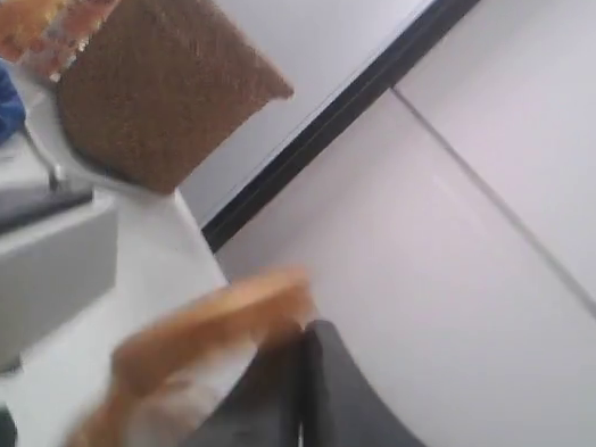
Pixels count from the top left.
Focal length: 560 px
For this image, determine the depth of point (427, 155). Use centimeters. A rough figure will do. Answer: Approximately 120 cm.
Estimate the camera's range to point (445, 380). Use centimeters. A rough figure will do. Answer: 107 cm, roughly.
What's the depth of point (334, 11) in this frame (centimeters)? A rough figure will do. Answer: 128 cm, roughly.
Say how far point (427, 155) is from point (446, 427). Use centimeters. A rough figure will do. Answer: I'd say 55 cm.
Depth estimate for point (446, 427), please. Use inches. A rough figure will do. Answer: 41 in.
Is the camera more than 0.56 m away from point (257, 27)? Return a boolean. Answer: True
